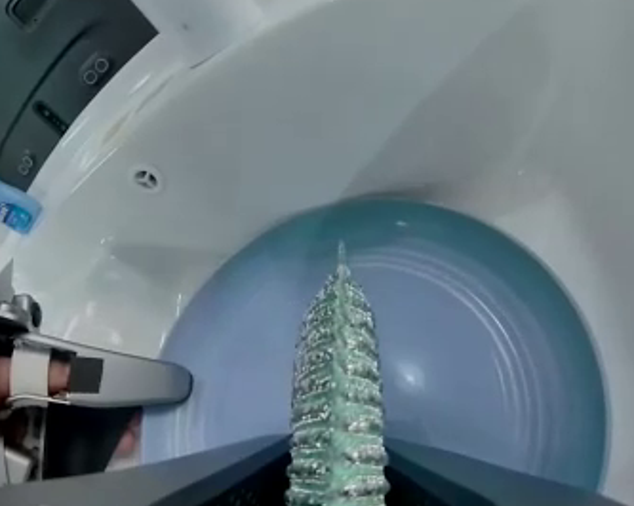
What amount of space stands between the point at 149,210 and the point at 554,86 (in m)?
0.275

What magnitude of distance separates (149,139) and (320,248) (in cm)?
13.4

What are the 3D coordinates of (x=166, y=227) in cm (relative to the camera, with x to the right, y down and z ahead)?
(-12.2, -2.3, 22.2)

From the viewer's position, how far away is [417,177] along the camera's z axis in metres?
0.172

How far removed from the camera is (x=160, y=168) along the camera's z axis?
18.3 centimetres

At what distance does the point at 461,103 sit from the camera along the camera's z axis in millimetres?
135

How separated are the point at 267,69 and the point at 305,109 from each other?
0.029 metres

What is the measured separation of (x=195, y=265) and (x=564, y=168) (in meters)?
0.279

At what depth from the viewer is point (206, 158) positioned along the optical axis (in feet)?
0.582

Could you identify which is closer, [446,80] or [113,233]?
[446,80]

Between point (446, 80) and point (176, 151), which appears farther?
point (176, 151)

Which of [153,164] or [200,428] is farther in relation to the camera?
[153,164]

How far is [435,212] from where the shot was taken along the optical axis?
0.161 metres

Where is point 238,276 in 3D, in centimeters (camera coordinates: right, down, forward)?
(-5.8, 1.7, 20.9)

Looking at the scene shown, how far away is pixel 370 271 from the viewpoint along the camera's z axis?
7.05 inches

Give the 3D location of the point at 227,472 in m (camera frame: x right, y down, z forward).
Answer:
(-0.027, 0.062, 0.066)

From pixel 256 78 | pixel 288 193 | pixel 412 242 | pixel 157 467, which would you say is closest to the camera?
pixel 157 467

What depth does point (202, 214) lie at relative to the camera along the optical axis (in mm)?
210

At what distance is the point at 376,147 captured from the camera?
6.37 inches

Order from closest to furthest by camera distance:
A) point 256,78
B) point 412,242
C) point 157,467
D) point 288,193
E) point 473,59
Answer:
point 157,467
point 473,59
point 256,78
point 412,242
point 288,193

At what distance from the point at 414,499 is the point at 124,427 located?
17.7 centimetres

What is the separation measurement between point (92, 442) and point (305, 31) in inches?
10.06

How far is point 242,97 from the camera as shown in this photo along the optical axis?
149 mm
